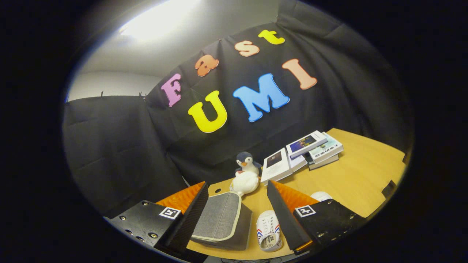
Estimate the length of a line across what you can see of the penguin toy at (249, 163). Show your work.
Actual size: about 13.3 cm
Opposite edges: (237, 163), (259, 164)
Size in the image = sqrt((259 - 237)^2 + (164 - 163)^2) = 22 px
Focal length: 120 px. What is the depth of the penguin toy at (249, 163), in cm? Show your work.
Distance = focal length * actual size / size in the image = 120 * 13.3 / 22 = 72.5 cm
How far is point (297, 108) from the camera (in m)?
0.784
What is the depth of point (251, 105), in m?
0.866
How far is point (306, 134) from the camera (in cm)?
79.5
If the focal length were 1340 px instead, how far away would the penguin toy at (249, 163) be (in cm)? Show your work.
Distance = focal length * actual size / size in the image = 1340 * 13.3 / 22 = 810.1 cm
